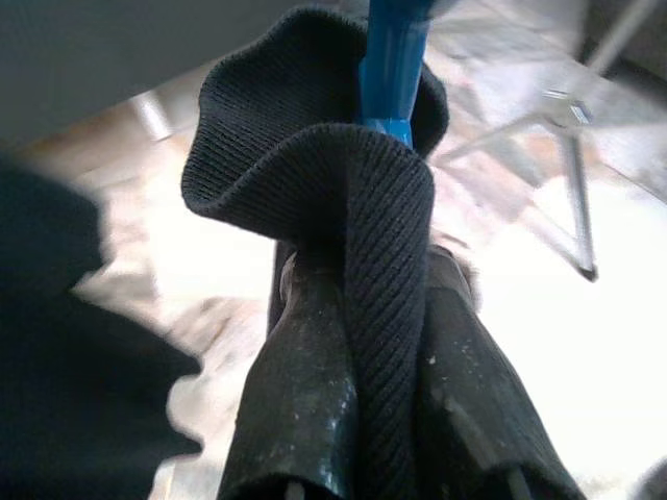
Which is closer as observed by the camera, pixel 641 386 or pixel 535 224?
pixel 641 386

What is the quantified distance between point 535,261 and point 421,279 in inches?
37.23

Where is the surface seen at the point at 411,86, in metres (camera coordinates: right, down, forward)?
(0.014, -0.031, 0.077)

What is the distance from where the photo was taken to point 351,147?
62 millimetres

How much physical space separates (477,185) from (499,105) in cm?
29.3

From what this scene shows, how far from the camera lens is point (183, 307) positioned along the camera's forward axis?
88.1 cm

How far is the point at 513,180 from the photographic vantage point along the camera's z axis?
101.1 cm

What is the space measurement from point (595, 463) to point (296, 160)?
2.912ft

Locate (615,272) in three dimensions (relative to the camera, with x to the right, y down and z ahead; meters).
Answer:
(0.602, 0.040, 0.891)

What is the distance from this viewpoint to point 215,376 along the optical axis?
0.81 meters

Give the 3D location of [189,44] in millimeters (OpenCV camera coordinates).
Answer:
(-308, -442, 872)

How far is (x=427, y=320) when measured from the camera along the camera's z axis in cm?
6.2

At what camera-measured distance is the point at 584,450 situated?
0.73 metres

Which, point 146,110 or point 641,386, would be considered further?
point 146,110

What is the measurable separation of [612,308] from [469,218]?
0.34 meters

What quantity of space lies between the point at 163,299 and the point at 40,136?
16.30 inches

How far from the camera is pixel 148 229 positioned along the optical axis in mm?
975

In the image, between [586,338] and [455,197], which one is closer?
[586,338]

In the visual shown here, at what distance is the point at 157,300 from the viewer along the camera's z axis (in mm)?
890

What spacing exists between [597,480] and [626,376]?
0.673 ft

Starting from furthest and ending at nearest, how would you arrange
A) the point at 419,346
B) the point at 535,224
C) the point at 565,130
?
the point at 535,224, the point at 565,130, the point at 419,346

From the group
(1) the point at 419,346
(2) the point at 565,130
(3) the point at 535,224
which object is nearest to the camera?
(1) the point at 419,346

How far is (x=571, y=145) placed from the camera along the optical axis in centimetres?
73.6
